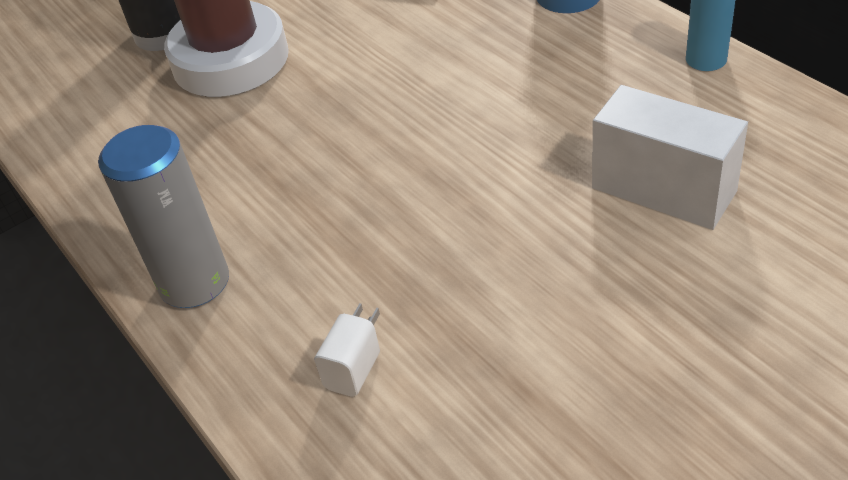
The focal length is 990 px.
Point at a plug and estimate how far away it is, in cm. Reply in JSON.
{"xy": [348, 353], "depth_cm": 62.3}
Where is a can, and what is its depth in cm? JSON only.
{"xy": [165, 214], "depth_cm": 64.5}
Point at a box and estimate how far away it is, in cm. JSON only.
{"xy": [667, 155], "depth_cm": 68.5}
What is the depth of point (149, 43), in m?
0.941
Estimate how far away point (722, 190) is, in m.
0.690
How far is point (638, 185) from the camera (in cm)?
72.1
